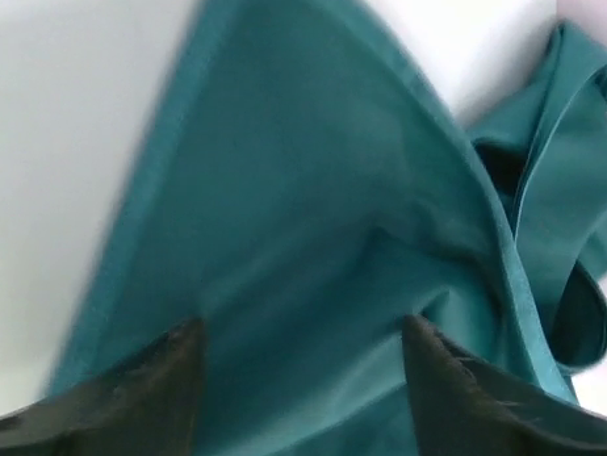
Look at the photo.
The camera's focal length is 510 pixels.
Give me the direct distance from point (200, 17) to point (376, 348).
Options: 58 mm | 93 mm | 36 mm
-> 93 mm
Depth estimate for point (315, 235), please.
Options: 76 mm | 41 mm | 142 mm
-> 142 mm
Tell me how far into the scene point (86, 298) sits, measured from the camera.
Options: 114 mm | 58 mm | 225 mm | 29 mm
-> 114 mm
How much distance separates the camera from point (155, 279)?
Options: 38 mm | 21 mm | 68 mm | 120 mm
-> 120 mm
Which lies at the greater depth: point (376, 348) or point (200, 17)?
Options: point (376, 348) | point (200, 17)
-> point (376, 348)
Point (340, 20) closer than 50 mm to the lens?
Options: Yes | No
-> No
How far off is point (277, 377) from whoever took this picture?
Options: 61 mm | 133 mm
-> 133 mm
